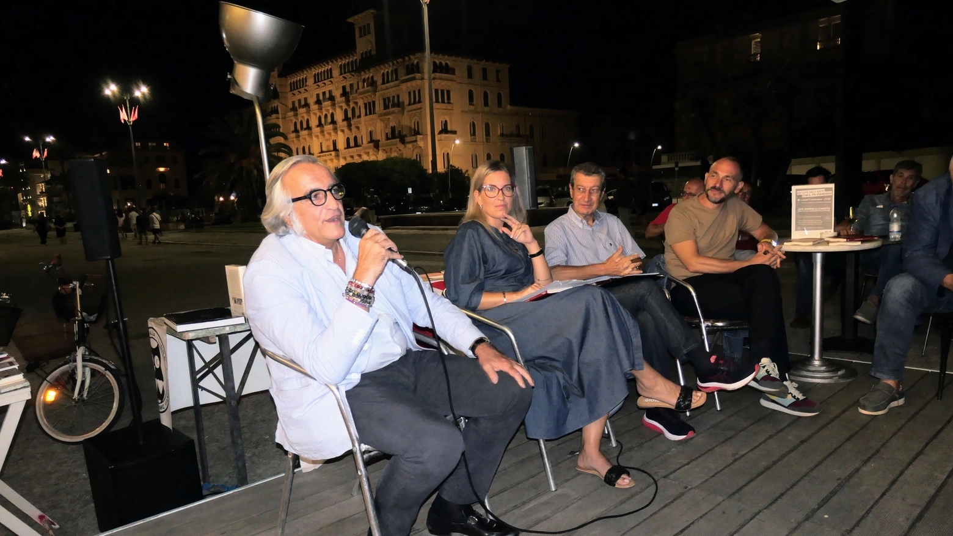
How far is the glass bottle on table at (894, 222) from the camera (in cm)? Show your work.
Opposite edges: (895, 207), (894, 240)
True size: about 27.5 cm
Apparent size = sqrt((895 - 894)^2 + (240 - 207)^2) = 33 px
Focal length: about 610 px
Depth = focal length * true size / apparent size = 610 * 27.5 / 33 = 508.3 cm
